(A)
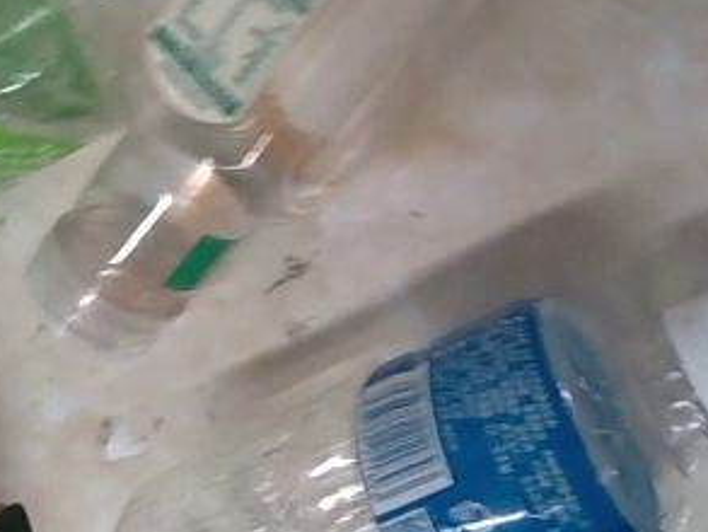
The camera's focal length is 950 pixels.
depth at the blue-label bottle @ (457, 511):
18.8 cm
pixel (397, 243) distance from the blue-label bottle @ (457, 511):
8.9 cm
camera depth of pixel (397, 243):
25.9 cm
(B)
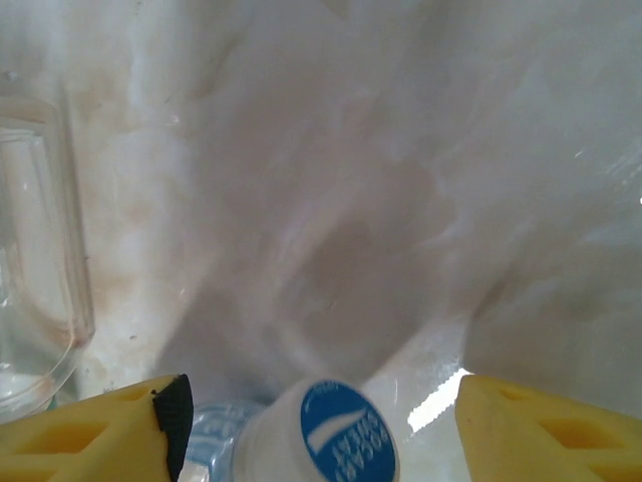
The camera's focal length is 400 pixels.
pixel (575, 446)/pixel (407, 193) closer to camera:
pixel (575, 446)
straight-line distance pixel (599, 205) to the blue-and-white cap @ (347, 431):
7.0 cm
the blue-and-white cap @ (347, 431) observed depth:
8.5 cm
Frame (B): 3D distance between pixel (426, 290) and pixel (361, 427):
3.5 cm
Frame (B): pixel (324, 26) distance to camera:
8.8 cm
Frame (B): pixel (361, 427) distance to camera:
8.8 cm
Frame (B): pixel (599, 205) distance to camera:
7.8 cm
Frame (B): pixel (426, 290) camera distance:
9.8 cm
